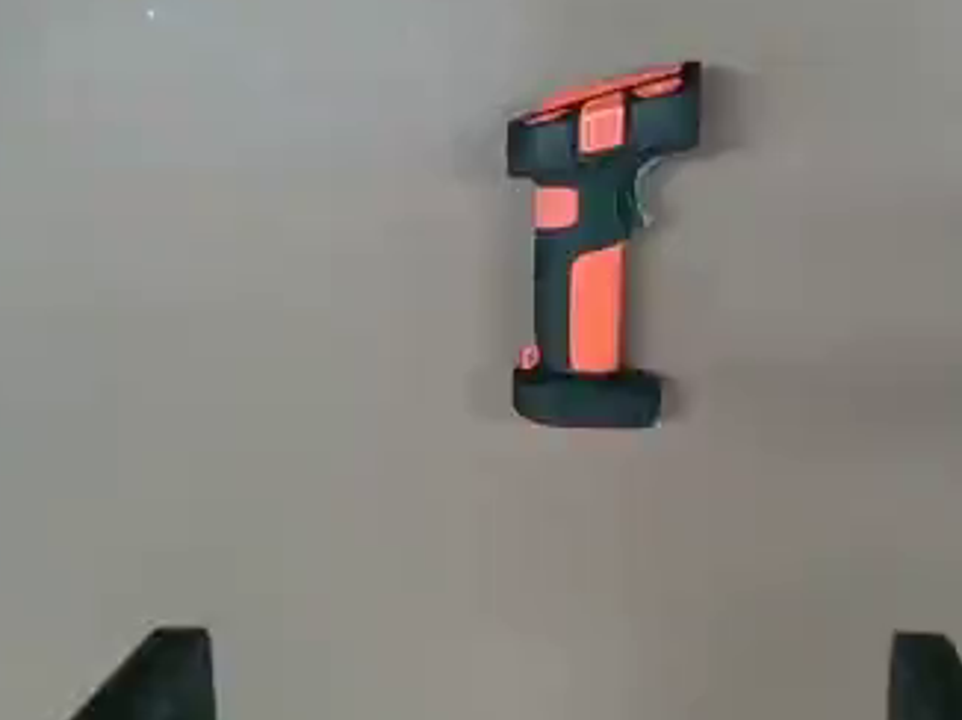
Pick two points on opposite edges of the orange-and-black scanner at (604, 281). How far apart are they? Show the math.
True span ≈ 17.8 cm
Edge pixels: (604, 81), (604, 426)
Span in pixels = 426 - 81 = 345 px
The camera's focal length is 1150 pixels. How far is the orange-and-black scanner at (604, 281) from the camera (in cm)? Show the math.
Depth = focal length × true span / span in pixels = 1150 × 17.8 / 345 = 59.3 cm
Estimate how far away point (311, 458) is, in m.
0.643
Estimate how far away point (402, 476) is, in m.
0.643
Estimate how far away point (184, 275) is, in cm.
63.1
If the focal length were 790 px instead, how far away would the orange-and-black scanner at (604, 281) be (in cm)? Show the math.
Depth = focal length × true span / span in pixels = 790 × 17.8 / 345 = 40.8 cm
